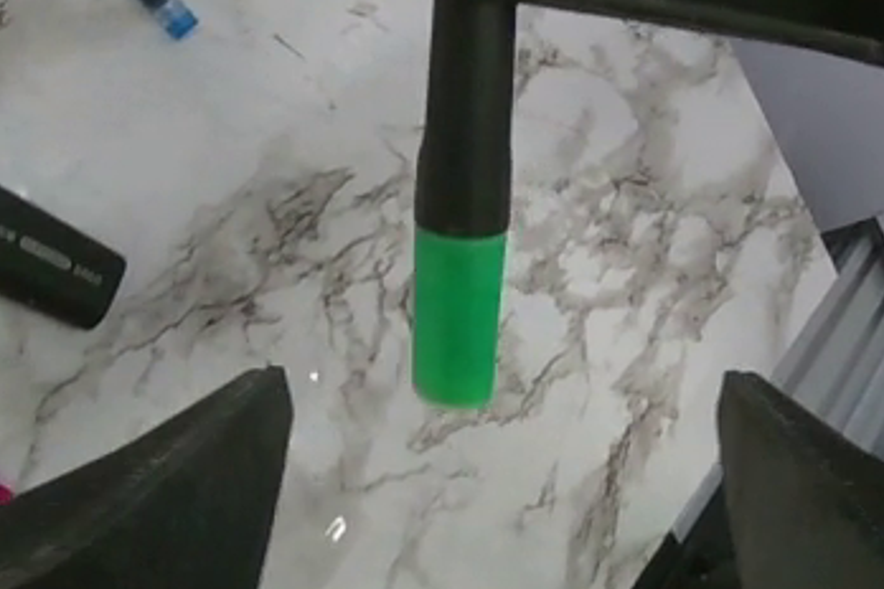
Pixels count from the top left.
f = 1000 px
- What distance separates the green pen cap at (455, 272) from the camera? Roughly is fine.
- about 17 centimeters
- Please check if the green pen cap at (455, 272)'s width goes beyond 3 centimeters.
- no
